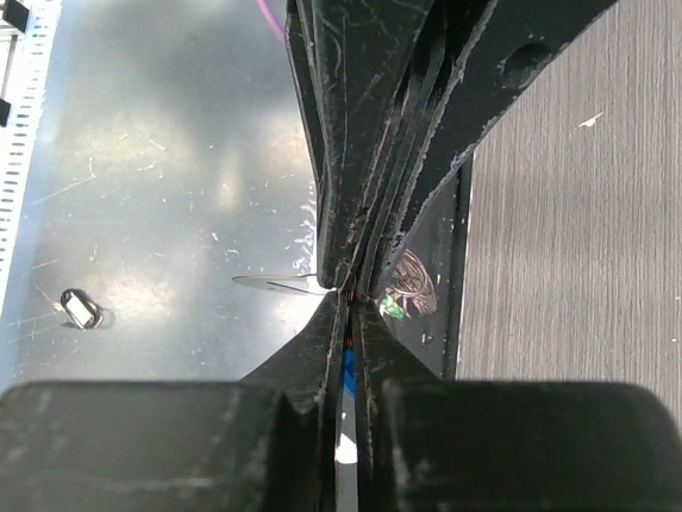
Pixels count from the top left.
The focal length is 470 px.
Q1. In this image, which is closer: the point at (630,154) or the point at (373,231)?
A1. The point at (373,231).

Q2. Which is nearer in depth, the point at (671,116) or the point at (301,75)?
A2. The point at (301,75).

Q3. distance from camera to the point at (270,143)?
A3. 46.0 cm.

